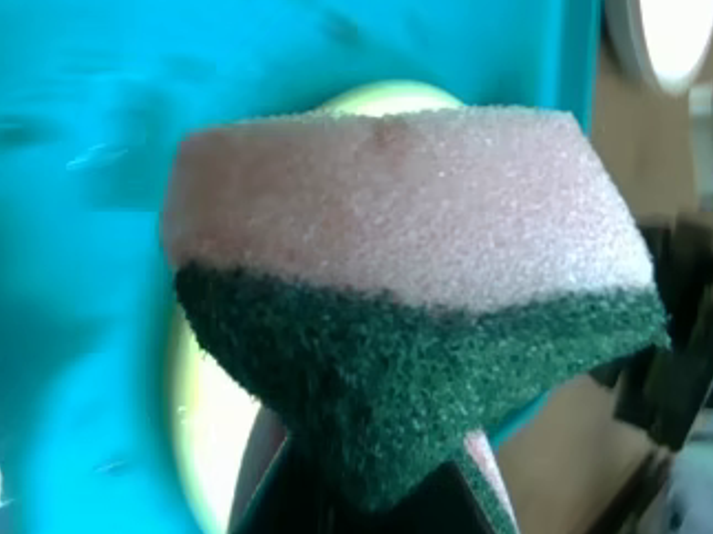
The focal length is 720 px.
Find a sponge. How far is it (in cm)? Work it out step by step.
Location: (409, 259)
Endpoints: (407, 115), (422, 477)
Apparent size = √((422 − 407)² + (477 − 115)²) = 362 px
True size ≈ 3.8 cm
Depth = focal length × true size / apparent size = 720 × 3.8 / 362 = 7.6 cm
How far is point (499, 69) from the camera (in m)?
0.34
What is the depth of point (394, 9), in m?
0.27
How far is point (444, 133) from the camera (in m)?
0.08
